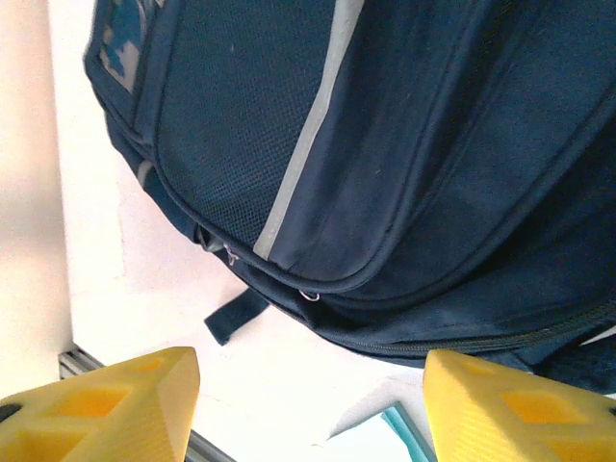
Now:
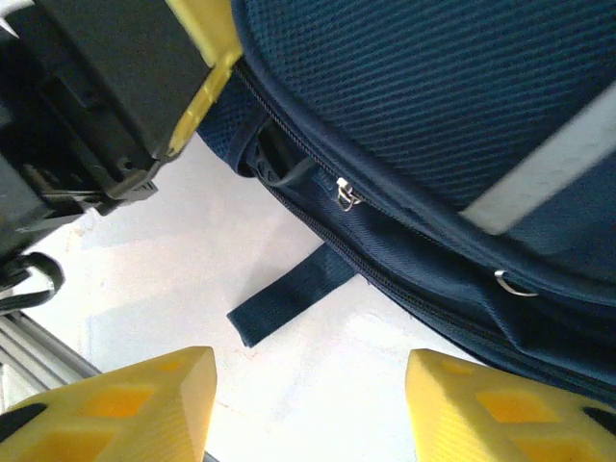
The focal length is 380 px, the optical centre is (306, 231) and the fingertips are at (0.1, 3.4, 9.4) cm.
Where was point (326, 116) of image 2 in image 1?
[195, 208]
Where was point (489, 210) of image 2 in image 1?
[261, 246]
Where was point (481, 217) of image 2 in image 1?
[259, 251]
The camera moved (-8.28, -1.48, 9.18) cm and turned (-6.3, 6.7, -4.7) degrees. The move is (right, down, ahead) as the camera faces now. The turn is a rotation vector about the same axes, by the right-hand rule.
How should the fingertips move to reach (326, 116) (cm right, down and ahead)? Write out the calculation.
In image 1: (195, 208)
Lens distortion: small
With the camera's turn undone = (195, 208) rotated by (6.3, -6.7, 4.7) degrees = (147, 152)
Shift in x = 147 - 326 = -179 px
Pixels from centre = 147 - 306 = -159 px
Depth = (focal length * move right - pixels from centre * move ahead) / shift = (380 * (-8.28) - (-159) * 9.18) / (-179) = (-3146.4 - (-1459.62)) / (-179) = -1686.78 / (-179) = 9.4 cm
Right of the camera = (x - centre x) * depth / focal length = (326 - 306) * 9.4 / 380 = 0.5 cm
Down from the camera = (y - centre y) * depth / focal length = (116 - 231) * 9.4 / 380 = -2.8 cm
From the fingertips = (right, down, depth) - fingertips = (0.5, -2.8, 9.4) - (0.1, 3.4, 9.4) = (0.4, -6.2, 0.0) cm
Between the fingers? no
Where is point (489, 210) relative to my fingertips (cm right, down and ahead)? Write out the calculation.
In image 1: (261, 246)
Lens distortion: small
With the camera's turn undone = (261, 246) rotated by (6.3, -6.7, 4.7) degrees = (216, 198)
Shift in x = 216 - 489 = -273 px
Pixels from centre = 216 - 306 = -90 px
Depth = (focal length * move right - pixels from centre * move ahead) / shift = (380 * (-8.28) - (-90) * 9.18) / (-273) = (-3146.4 - (-826.2)) / (-273) = -2320.2 / (-273) = 8.5 cm
Right of the camera = (x - centre x) * depth / focal length = (489 - 306) * 8.5 / 380 = 4.1 cm
Down from the camera = (y - centre y) * depth / focal length = (210 - 231) * 8.5 / 380 = -0.5 cm
From the fingertips = (right, down, depth) - fingertips = (4.1, -0.5, 8.5) - (0.1, 3.4, 9.4) = (4.0, -3.9, -0.9) cm
Between the fingers? no
